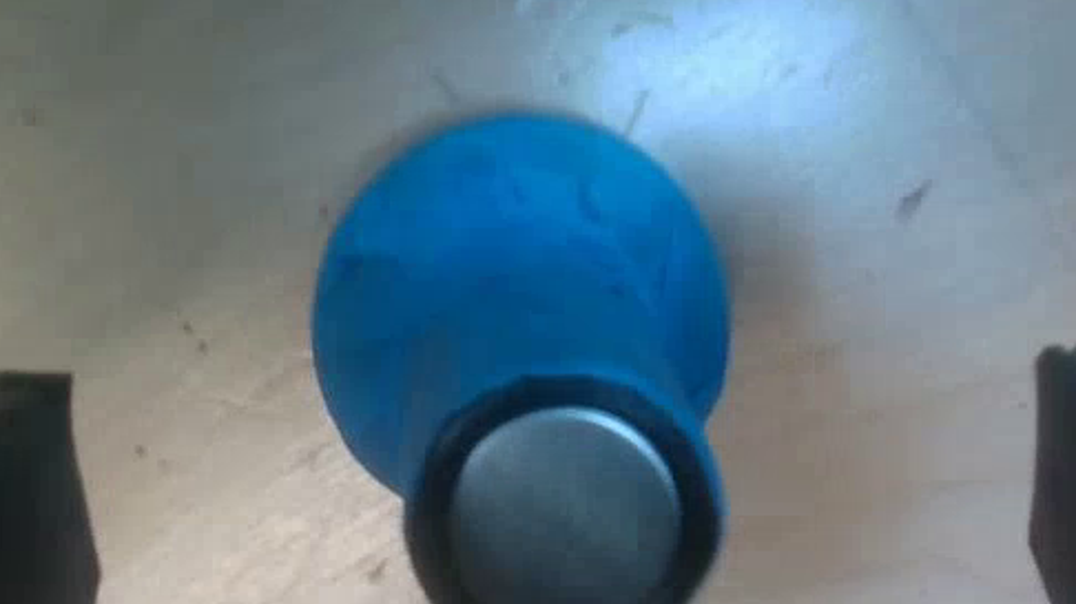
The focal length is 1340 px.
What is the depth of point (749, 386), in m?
0.172
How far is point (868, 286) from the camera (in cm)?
17.1
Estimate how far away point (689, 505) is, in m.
0.101
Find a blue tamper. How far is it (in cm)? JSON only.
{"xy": [523, 335], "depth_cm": 11.0}
